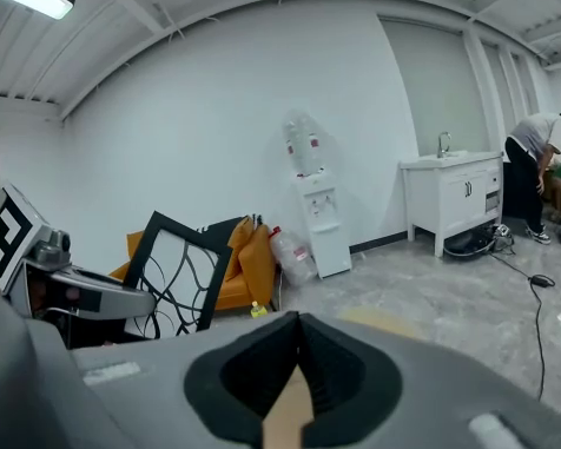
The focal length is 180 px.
How far is the spot at x=261, y=263 from where the picture was taken in m?
1.24 m

How far is the spot at x=226, y=193 from where the picture was taken in m?
1.69 m

How far is the spot at x=235, y=253 from where the picture was taken in m?
1.15 m

How far is the spot at x=272, y=97 from where the picture was taken in m?
1.42 m

How far is the spot at x=268, y=208 from where the picture was taken in m?
1.71 m

How far is the spot at x=178, y=81 from where the picture was taken in m?
1.40 m

What depth does the camera see the spot at x=231, y=176 at in m?
1.64 m

How far is it from the spot at x=226, y=193 over to the spot at x=261, y=263 in m?
0.82 m

